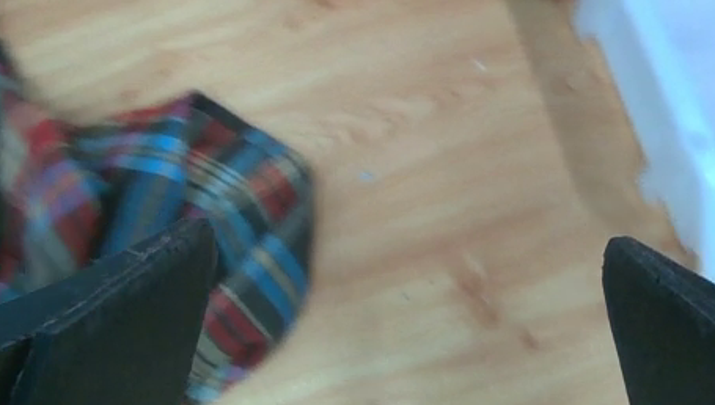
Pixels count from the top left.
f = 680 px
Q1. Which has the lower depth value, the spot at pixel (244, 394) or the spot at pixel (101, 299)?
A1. spot at pixel (101, 299)

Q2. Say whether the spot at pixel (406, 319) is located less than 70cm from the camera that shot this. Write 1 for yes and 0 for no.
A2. 1

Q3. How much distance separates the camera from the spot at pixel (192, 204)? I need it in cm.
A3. 33.0

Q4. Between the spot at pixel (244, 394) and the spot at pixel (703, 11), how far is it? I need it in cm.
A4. 29.6

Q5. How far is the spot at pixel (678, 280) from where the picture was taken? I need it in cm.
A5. 10.8

